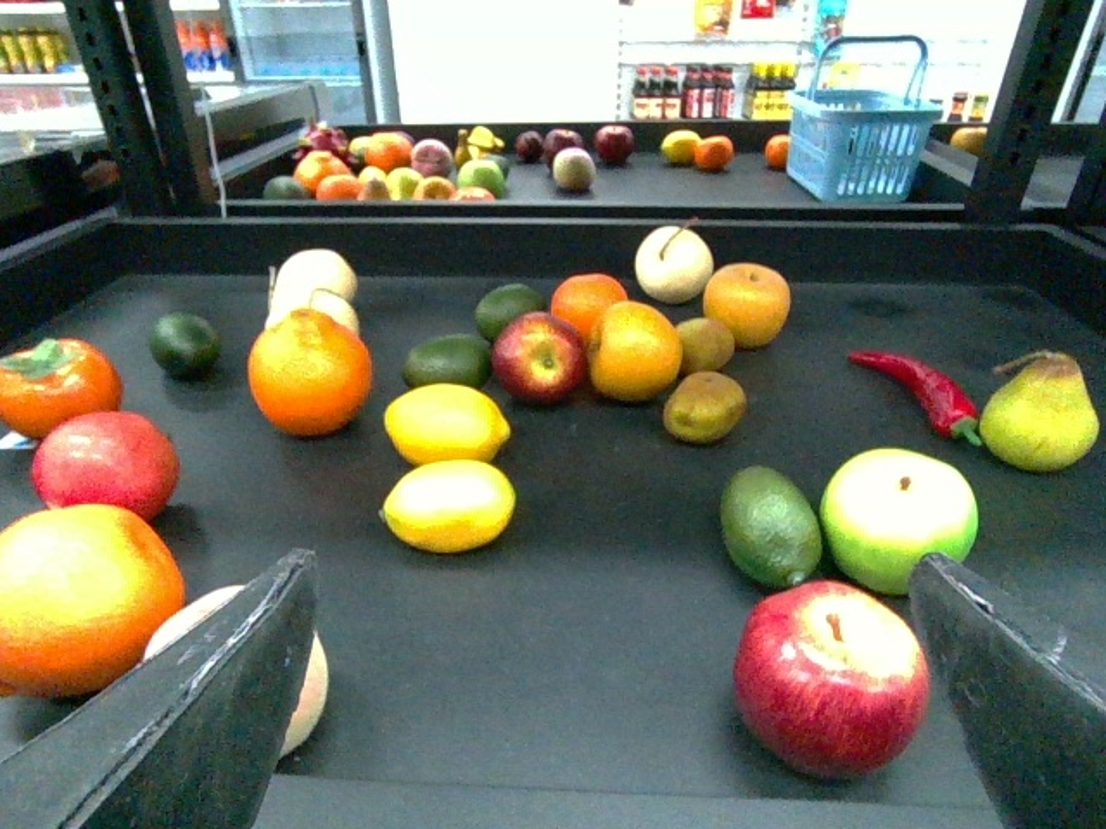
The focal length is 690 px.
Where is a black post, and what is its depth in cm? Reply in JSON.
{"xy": [1049, 30], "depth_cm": 76.2}
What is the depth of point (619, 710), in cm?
35.7
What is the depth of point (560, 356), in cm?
60.8
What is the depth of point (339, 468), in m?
0.547
